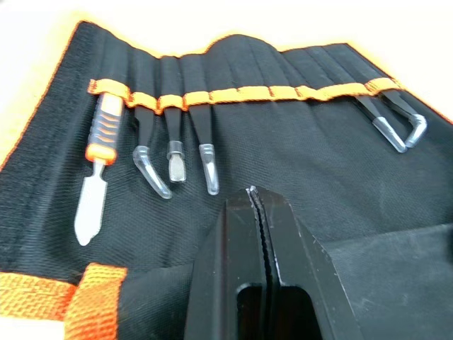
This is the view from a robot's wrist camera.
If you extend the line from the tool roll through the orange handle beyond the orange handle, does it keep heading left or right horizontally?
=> left
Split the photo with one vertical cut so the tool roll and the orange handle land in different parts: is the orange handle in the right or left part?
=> left
